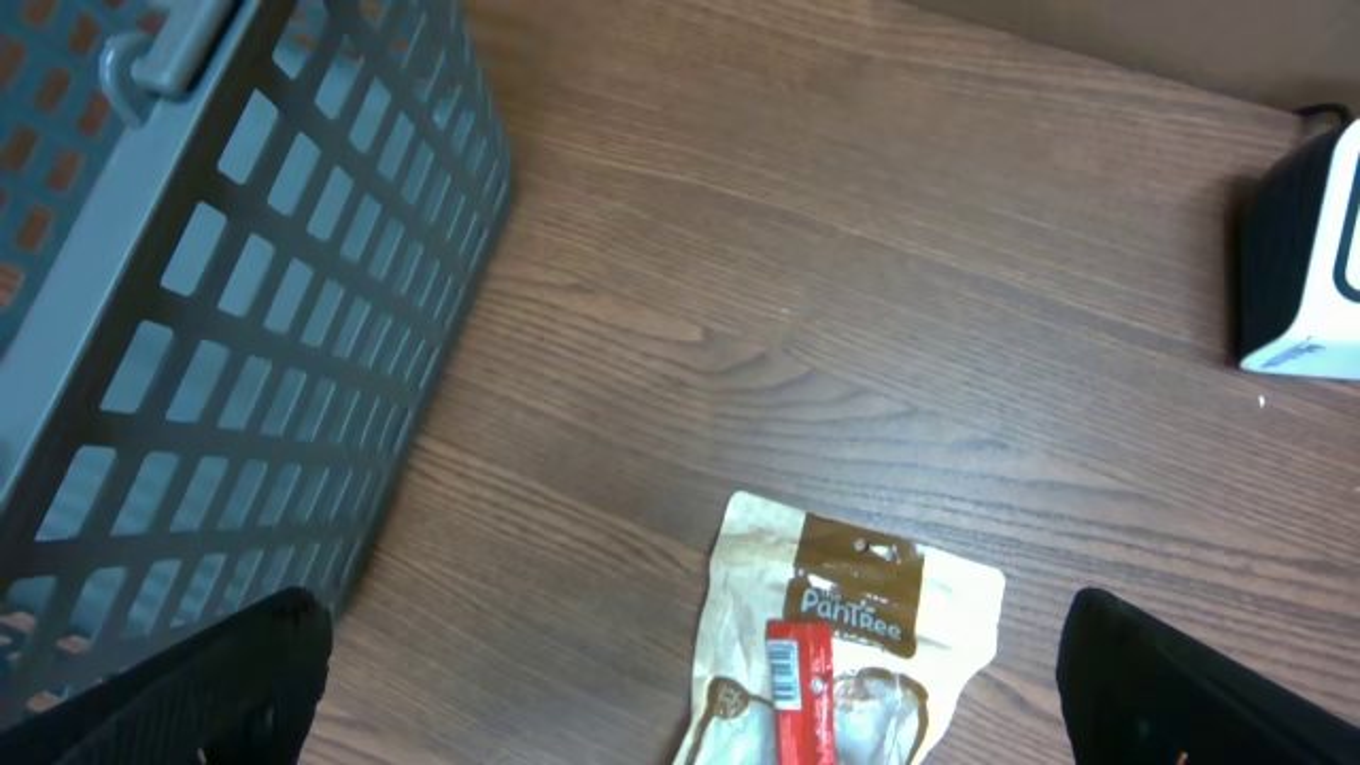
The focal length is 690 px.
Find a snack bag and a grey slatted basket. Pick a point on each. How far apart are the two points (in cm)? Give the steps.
Snack bag: at (846, 625), depth ≈ 35.6 cm
Grey slatted basket: at (224, 360), depth ≈ 21.6 cm
Gap across the image ≈ 26.5 cm
Depth gap = 35.6 − 21.6 = 14.0 cm
Distance = √(gap across the image² + depth gap²) = √(26.5² + 14.0²) = 30.0 cm
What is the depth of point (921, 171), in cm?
42.8
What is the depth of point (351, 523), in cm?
35.9
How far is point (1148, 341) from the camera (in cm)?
39.9
